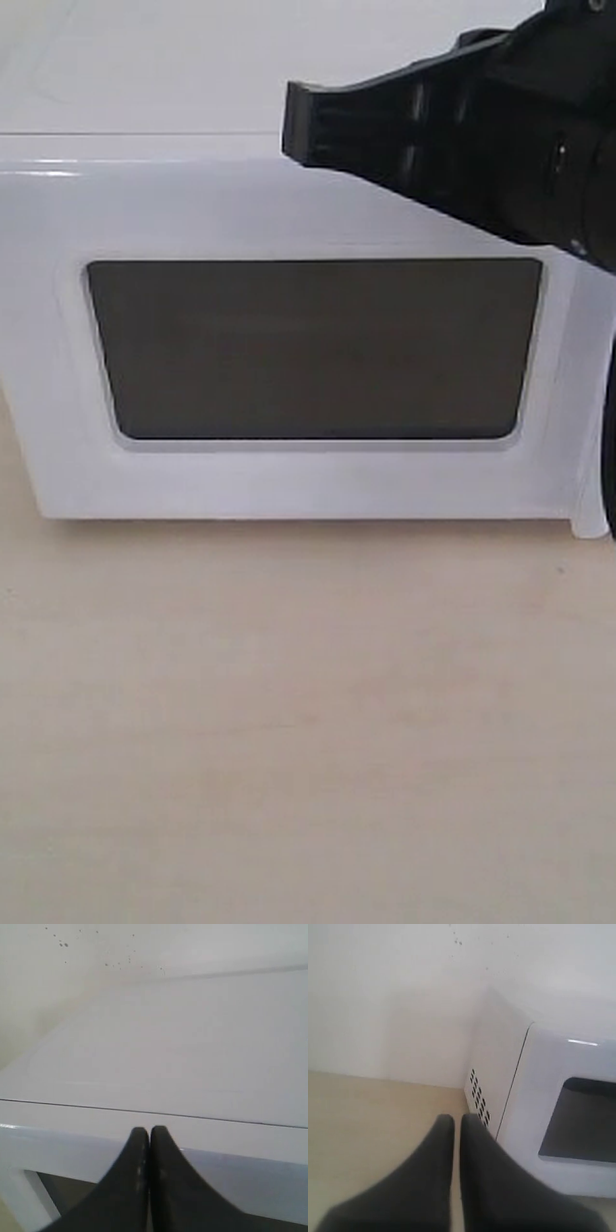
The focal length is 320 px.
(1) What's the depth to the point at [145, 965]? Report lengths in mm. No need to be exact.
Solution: 472 millimetres, roughly.
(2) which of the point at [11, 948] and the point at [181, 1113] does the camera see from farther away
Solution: It would be the point at [11, 948].
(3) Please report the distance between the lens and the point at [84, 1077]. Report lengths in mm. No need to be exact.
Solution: About 267 millimetres.
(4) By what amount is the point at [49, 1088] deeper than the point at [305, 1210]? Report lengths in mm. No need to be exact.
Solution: 87 millimetres, approximately.
